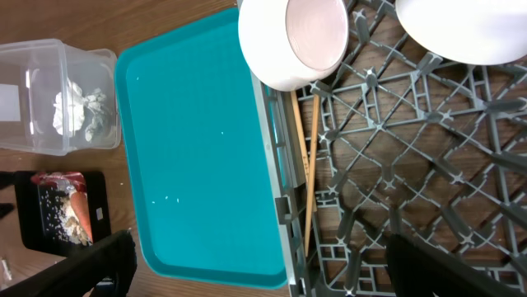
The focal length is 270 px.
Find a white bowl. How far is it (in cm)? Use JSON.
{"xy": [293, 31], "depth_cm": 23.4}
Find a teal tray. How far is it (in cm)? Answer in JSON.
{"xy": [207, 223], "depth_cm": 44.4}
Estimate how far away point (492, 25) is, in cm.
19.7
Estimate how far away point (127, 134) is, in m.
0.492
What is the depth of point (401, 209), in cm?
31.3
